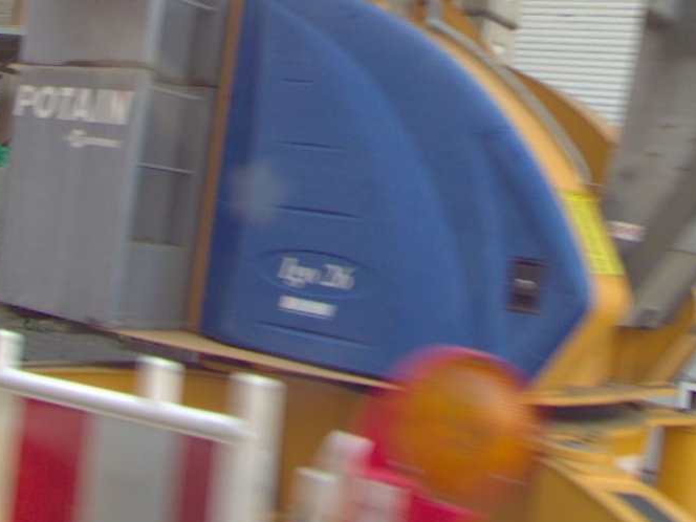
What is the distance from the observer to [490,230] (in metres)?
3.31

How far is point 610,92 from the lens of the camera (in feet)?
24.8

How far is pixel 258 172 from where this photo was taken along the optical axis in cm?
371

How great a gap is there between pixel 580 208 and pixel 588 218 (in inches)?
4.0

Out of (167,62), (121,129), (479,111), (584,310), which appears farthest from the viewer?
(167,62)

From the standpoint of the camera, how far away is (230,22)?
157 inches

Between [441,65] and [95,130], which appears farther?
[95,130]

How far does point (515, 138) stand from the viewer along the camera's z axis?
3.30m

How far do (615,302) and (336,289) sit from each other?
919 millimetres

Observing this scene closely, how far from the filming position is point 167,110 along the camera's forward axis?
162 inches

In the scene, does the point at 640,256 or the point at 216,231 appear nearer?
the point at 640,256

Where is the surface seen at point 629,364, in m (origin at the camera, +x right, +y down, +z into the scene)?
(1.14, 0.40, 4.20)

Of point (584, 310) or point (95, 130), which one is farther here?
point (95, 130)

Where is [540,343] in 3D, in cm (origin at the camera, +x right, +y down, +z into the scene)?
(60, 24, 322)

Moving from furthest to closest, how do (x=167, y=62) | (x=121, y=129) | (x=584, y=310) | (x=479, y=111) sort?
(x=167, y=62)
(x=121, y=129)
(x=479, y=111)
(x=584, y=310)

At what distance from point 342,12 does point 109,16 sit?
2.98 feet

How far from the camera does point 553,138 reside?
365 centimetres

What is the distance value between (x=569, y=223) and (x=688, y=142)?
1.97ft

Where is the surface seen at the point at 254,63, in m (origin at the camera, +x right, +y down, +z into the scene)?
(-0.35, -0.71, 3.81)

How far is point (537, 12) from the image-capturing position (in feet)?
25.8

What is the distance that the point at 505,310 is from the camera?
3283 mm

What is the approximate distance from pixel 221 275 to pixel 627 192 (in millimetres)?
1500

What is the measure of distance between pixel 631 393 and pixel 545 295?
40.6 inches
